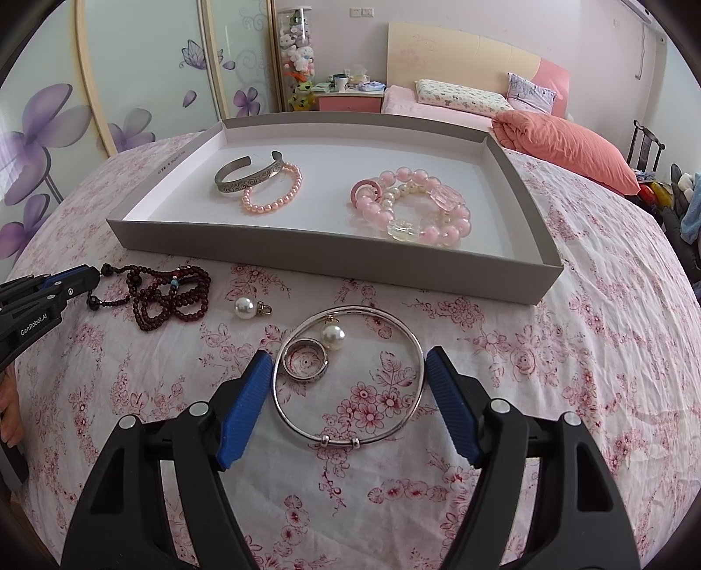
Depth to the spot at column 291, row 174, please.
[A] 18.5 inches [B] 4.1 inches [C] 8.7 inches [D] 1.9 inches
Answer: [C]
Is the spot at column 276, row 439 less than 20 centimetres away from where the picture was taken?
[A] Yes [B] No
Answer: [A]
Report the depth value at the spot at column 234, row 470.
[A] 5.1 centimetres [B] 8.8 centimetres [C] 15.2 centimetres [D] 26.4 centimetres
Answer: [B]
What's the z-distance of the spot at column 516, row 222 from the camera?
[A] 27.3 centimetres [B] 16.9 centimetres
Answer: [B]
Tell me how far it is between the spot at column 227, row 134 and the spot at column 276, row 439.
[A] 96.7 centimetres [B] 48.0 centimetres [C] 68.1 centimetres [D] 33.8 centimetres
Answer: [D]
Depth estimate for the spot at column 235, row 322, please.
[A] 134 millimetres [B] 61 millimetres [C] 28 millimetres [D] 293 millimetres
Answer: [A]
